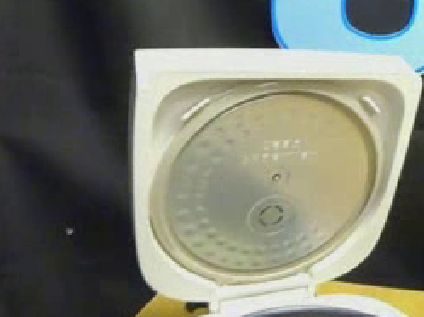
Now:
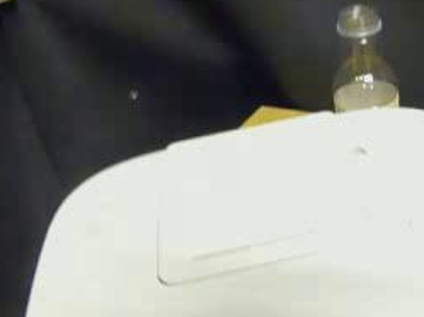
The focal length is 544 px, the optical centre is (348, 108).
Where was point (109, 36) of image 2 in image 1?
[60, 176]
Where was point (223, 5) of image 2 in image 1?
hidden
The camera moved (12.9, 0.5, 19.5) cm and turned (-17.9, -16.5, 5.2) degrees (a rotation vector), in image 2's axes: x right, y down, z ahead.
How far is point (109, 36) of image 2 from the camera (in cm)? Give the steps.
Match in image 1: (60, 176)
Lens distortion: too large to triangulate
Estimated depth ≈ 77.8 cm
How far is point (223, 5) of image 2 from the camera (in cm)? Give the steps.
Match in image 1: hidden, so can't triangulate
Estimated depth ≈ 69.9 cm
